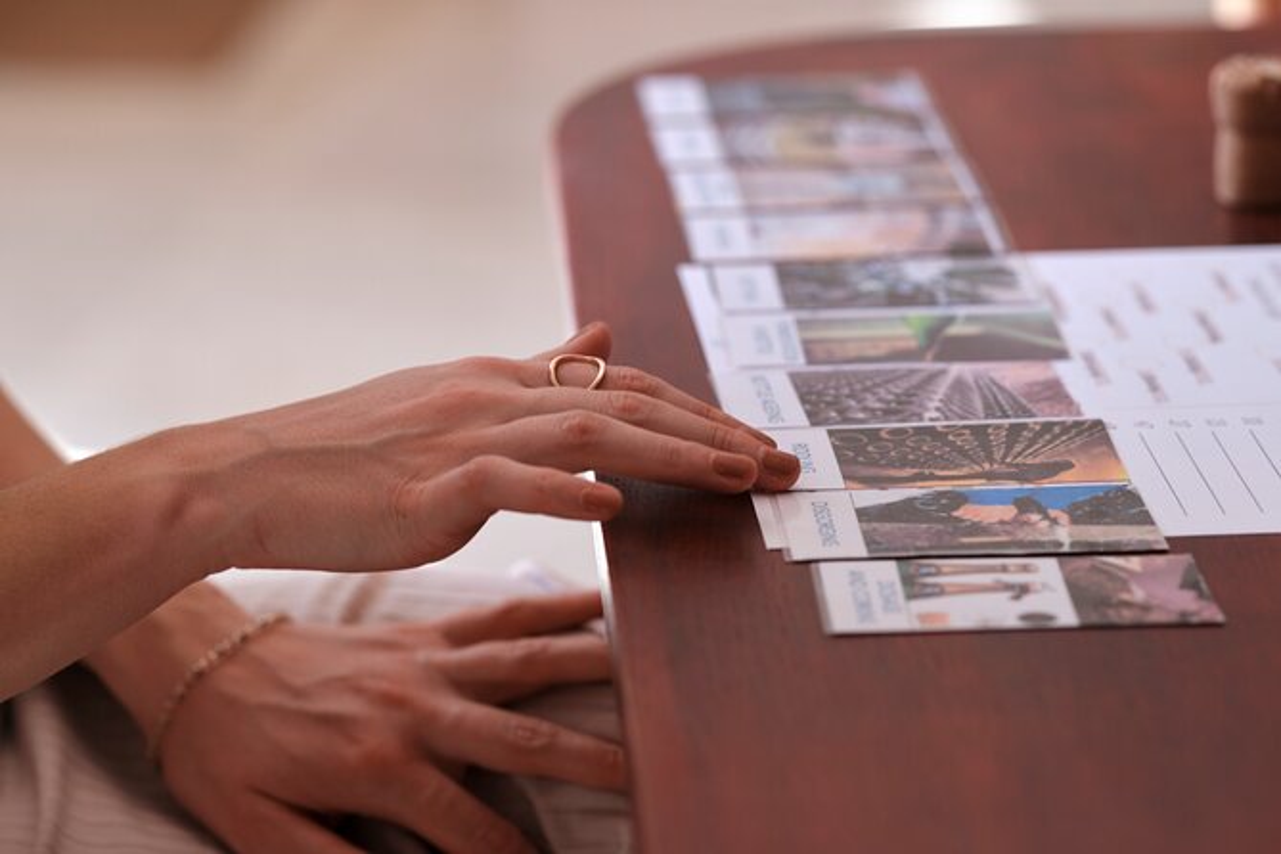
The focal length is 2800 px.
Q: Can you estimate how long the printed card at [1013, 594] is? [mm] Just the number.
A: 113
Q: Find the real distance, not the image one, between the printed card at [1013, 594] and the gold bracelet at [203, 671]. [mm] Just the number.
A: 295
